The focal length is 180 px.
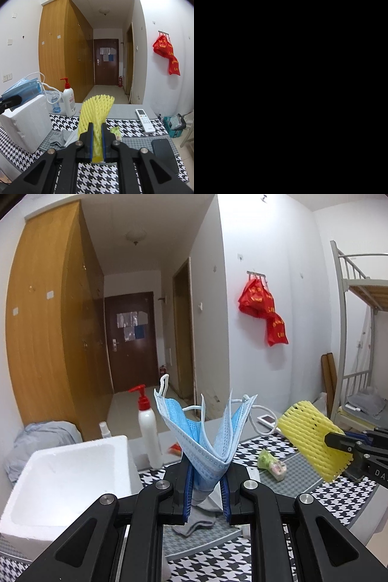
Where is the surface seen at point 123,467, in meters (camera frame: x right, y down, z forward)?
(-0.083, 0.090, 0.187)

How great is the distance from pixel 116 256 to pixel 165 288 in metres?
1.17

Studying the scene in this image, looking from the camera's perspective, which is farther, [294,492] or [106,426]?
[106,426]

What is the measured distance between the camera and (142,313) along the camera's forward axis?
138.78 inches

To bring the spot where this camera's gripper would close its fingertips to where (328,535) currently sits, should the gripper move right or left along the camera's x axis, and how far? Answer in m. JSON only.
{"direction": "right", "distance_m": 0.041}

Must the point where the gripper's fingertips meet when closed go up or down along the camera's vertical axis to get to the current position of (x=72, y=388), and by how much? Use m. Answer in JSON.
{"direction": "up", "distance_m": 0.059}

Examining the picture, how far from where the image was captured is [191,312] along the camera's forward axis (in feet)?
6.69

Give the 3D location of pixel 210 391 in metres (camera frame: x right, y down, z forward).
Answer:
(0.174, 0.032, 1.898)

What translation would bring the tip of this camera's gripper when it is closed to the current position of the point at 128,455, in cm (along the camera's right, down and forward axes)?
(-9.6, 4.4, 9.5)

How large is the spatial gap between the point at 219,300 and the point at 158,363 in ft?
8.76

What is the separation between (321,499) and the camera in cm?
24.8

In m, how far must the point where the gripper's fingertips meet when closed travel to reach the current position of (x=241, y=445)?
0.39

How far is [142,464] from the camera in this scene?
0.43 meters

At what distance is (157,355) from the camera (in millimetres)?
3855

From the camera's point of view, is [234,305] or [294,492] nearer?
[294,492]

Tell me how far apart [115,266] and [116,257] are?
15.62 inches

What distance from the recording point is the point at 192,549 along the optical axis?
20.4 cm

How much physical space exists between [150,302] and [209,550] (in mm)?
4010

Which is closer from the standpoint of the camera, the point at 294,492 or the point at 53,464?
the point at 53,464

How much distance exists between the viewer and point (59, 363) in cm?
109.9

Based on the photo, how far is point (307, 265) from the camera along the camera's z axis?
4.862 feet

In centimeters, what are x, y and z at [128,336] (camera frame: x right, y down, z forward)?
(-136.0, -107.6, 354.5)

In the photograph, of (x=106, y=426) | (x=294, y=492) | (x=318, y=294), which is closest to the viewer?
(x=294, y=492)

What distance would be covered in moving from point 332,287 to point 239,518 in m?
2.77

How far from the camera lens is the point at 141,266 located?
3013 millimetres

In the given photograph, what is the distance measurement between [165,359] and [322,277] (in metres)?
3.30

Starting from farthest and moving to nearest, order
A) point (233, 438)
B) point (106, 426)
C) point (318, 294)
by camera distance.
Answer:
point (318, 294) → point (106, 426) → point (233, 438)
